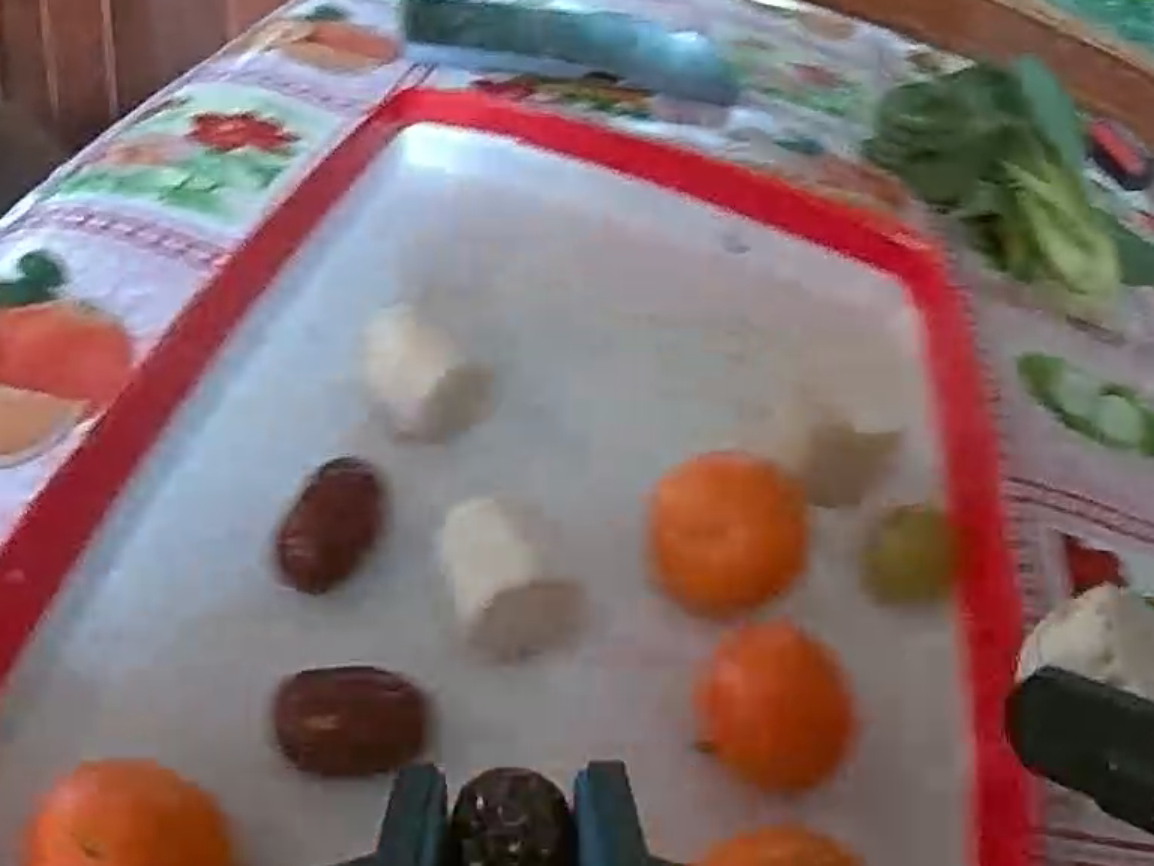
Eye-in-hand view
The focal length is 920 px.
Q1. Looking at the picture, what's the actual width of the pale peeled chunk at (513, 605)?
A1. 0.020m

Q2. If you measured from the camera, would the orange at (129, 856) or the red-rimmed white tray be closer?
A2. The orange

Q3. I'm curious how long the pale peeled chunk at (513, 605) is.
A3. 0.033m

